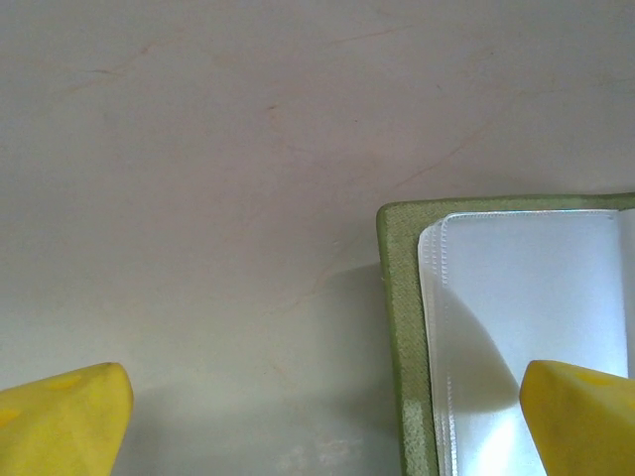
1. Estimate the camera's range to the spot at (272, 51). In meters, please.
0.120 meters.
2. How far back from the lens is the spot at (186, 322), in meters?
0.117 meters.
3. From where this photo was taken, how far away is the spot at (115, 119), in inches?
4.6 inches.
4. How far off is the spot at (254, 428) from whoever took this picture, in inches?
4.6 inches.
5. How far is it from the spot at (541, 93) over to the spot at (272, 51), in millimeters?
86 millimeters.
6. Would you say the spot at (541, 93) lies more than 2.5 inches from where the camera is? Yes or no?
Yes.
